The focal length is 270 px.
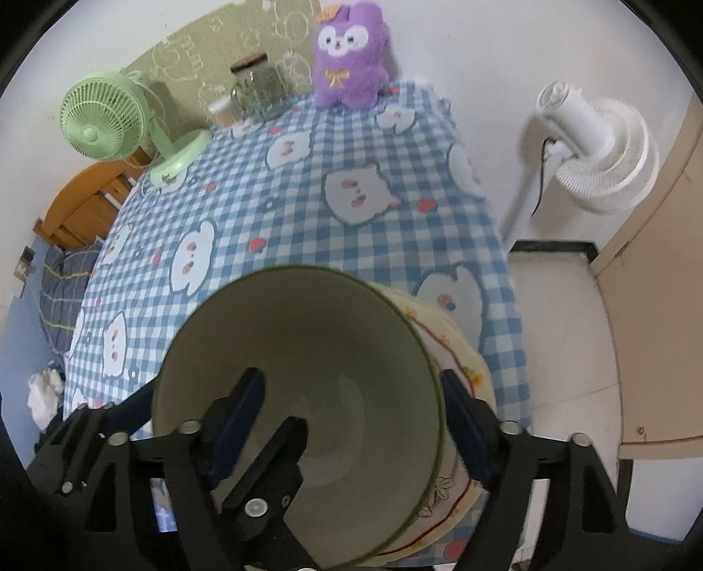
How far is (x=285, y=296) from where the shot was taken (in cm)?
11.7

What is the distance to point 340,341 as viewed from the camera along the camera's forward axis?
4.73 inches

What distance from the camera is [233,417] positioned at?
2.99 inches

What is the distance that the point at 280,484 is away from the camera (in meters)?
0.070

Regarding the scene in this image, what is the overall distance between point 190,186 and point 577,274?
4.589 ft

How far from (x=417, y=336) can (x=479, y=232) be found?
210mm

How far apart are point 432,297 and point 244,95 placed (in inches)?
18.53

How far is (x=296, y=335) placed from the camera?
0.411ft

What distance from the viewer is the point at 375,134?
342 mm

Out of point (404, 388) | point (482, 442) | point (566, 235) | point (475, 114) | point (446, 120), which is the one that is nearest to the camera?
point (482, 442)

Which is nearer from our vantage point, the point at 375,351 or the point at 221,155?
the point at 375,351

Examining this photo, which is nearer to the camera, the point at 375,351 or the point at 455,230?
the point at 375,351

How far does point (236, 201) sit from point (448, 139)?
0.305m

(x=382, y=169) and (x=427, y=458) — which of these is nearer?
(x=427, y=458)

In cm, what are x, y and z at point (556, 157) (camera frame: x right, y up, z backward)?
(41.9, 29.3, -36.8)

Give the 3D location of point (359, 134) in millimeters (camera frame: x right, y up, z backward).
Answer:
(15, 248, -348)

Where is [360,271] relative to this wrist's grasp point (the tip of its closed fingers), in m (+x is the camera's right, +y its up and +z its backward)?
(0.009, 0.065, -0.120)

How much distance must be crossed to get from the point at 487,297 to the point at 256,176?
1.115ft

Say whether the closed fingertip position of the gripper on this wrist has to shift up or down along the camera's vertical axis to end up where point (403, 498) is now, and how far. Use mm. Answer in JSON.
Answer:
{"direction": "down", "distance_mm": 29}

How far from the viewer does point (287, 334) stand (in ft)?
0.412

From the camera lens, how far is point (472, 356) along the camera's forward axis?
165 millimetres

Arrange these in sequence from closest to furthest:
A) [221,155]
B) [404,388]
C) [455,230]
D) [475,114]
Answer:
1. [404,388]
2. [455,230]
3. [221,155]
4. [475,114]

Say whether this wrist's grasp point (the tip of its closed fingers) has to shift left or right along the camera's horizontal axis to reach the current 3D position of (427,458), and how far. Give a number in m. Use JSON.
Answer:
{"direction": "right", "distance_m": 0.023}

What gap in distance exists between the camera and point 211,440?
2.55 inches

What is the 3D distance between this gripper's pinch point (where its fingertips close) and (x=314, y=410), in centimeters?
2.6

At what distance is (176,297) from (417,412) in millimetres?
315

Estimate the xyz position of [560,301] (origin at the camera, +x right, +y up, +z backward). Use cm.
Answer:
(87.7, 0.0, -87.3)
